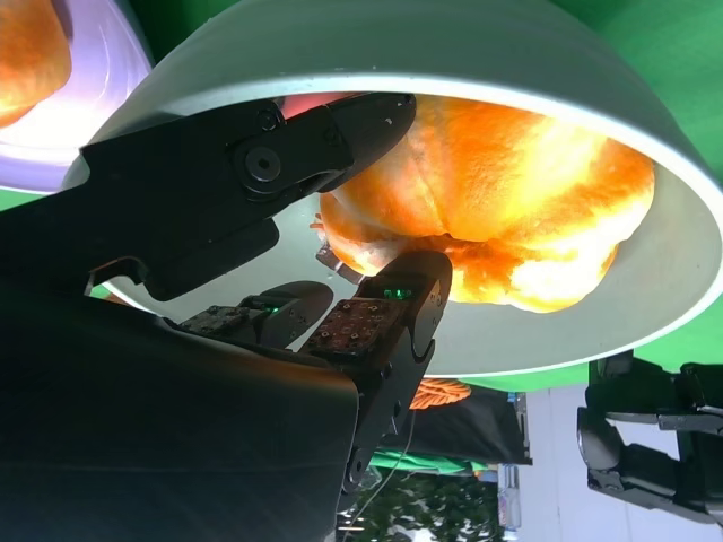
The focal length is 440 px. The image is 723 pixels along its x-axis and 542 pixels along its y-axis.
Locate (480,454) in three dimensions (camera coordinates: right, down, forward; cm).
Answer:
(27.9, 45.3, 107.3)

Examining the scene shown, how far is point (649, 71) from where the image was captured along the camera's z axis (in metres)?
0.165

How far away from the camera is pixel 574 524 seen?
2160 millimetres

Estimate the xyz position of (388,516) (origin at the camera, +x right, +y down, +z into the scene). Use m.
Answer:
(0.192, 2.256, 3.992)

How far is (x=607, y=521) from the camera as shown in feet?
6.619

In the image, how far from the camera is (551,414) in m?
2.539

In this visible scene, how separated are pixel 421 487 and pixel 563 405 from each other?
2252 mm

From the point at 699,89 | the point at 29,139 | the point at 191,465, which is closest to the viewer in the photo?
the point at 191,465

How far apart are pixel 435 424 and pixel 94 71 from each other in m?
1.004

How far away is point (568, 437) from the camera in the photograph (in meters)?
2.381

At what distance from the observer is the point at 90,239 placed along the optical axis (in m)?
0.063

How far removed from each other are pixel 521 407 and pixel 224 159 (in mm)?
1245

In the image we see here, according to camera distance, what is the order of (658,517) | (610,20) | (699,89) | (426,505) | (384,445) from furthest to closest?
1. (426,505)
2. (658,517)
3. (384,445)
4. (699,89)
5. (610,20)

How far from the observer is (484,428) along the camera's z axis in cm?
110.0

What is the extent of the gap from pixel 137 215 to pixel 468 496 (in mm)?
5006

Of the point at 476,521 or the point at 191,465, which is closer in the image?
the point at 191,465

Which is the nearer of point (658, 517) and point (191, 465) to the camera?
point (191, 465)

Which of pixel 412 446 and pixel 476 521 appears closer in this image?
pixel 412 446

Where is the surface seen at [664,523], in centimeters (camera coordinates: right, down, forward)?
(122.9, 104.6, 179.5)

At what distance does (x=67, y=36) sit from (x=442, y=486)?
15.696 ft

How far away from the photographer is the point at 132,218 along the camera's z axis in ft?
0.216

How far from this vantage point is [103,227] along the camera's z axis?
0.064 m
